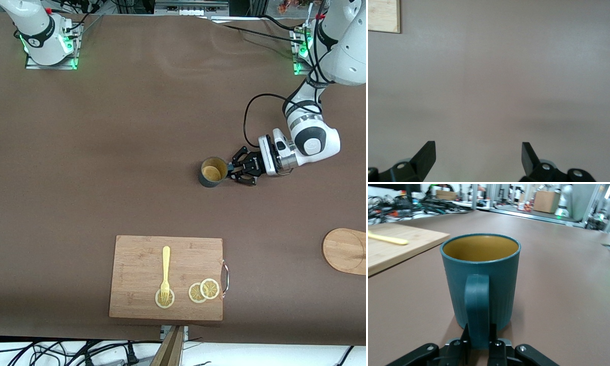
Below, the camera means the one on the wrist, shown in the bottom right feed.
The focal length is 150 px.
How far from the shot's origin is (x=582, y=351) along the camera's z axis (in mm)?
163

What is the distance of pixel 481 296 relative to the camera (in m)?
0.107

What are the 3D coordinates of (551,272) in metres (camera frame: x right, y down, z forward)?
(0.145, -0.010, 0.346)

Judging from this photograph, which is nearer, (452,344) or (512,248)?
(452,344)

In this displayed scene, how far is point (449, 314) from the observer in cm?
18.6

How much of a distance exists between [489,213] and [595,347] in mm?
1295

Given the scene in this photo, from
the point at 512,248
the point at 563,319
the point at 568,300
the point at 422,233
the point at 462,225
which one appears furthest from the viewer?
the point at 462,225

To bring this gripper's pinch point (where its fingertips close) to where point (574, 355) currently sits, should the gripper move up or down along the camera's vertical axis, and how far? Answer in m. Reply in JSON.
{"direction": "down", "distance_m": 0.023}

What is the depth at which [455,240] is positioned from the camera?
163 mm

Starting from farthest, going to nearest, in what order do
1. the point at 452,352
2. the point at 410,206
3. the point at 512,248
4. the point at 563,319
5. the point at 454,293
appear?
1. the point at 410,206
2. the point at 563,319
3. the point at 512,248
4. the point at 454,293
5. the point at 452,352

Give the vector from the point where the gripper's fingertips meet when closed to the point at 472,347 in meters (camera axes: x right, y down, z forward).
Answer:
(-0.005, 0.001, -0.032)

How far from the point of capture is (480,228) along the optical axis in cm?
69.0

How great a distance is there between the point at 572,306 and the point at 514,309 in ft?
0.337

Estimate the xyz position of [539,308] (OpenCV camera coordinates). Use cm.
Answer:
(7.6, 4.8, 22.2)

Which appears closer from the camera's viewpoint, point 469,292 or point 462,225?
point 469,292

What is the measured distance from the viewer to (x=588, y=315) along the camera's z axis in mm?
222

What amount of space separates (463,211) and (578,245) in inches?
36.19

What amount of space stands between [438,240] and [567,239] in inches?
24.86

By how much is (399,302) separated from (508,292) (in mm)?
149

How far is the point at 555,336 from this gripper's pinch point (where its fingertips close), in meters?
0.091

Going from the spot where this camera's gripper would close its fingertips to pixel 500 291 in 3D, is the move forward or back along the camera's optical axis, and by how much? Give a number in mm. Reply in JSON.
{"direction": "back", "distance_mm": 27}

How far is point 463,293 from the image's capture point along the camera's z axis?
13.6cm

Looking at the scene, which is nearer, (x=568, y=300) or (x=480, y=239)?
(x=480, y=239)

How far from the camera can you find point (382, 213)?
635 millimetres

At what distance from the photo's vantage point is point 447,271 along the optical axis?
135 millimetres

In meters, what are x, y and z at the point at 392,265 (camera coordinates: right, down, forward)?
(-0.186, -0.021, 0.278)

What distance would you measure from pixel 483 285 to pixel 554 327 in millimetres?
133
